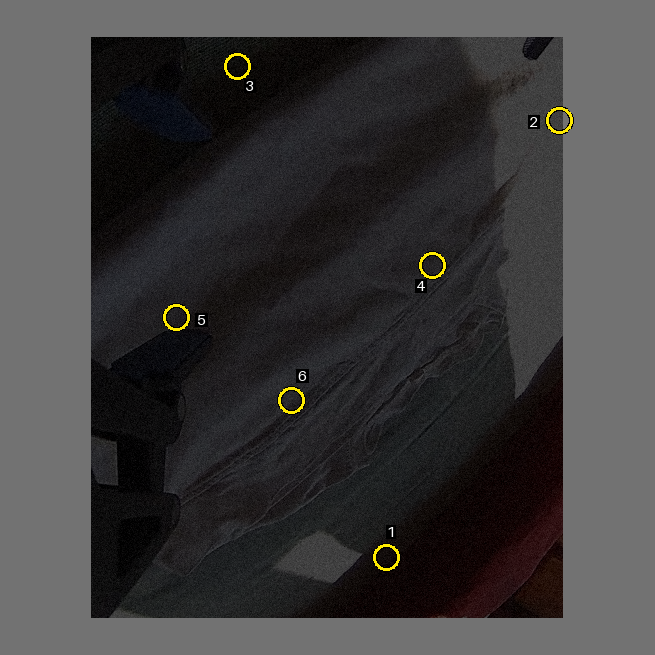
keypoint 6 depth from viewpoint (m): 0.29
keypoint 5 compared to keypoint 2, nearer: keypoint 5
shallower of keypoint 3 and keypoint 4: keypoint 3
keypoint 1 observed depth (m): 0.61
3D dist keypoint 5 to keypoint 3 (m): 0.12
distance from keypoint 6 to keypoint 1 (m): 0.44
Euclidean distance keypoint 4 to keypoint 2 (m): 0.17
